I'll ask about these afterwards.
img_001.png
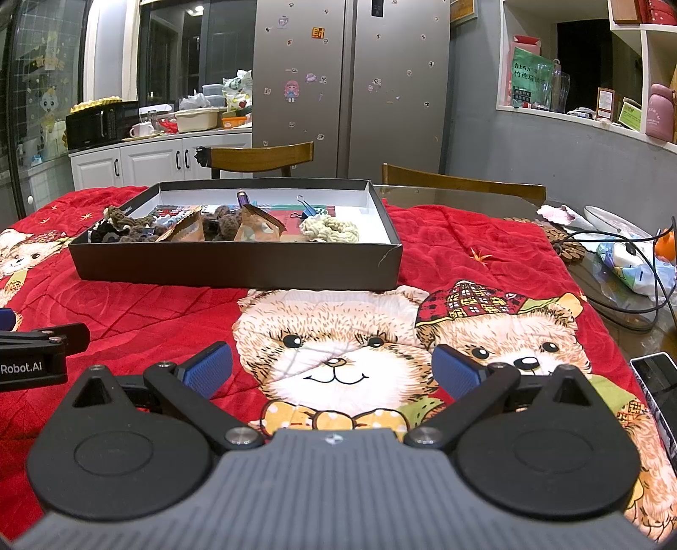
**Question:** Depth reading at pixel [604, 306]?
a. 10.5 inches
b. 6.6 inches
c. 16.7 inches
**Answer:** a

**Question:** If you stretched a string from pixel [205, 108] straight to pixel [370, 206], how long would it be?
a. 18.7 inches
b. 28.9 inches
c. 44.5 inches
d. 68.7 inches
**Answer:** d

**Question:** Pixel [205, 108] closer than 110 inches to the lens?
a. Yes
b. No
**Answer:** a

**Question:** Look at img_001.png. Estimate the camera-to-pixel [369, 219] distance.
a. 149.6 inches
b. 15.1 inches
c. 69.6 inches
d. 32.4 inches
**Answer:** b

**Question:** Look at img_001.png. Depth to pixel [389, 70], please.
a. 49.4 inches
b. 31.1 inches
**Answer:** a

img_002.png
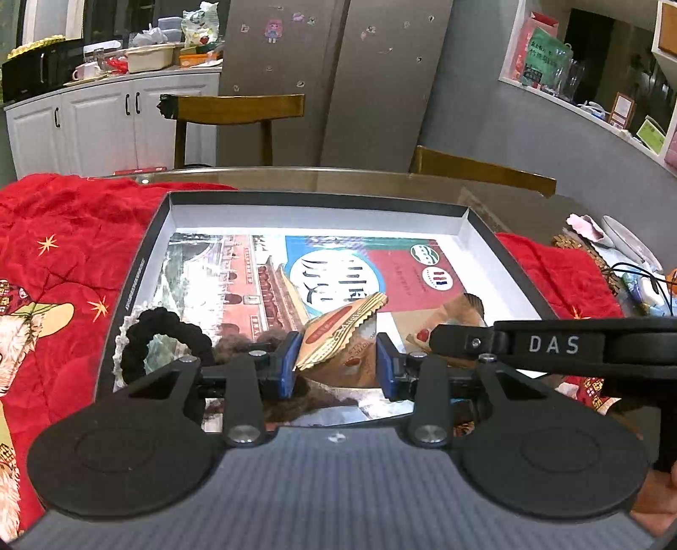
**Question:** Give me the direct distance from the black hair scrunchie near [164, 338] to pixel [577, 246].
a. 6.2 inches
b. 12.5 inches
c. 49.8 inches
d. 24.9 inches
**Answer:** d

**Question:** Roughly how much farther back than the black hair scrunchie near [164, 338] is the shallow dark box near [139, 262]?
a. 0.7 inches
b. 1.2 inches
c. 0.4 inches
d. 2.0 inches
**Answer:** b

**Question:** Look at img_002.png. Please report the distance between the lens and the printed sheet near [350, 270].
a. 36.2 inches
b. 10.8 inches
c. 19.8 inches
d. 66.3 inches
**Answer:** b

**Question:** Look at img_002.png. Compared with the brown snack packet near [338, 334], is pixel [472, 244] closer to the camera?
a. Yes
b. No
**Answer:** b

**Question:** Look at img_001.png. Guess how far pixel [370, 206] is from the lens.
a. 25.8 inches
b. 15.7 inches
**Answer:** b

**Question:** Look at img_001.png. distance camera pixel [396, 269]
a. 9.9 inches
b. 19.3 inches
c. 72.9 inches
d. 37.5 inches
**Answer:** a

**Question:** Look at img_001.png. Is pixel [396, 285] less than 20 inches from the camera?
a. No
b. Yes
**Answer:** b

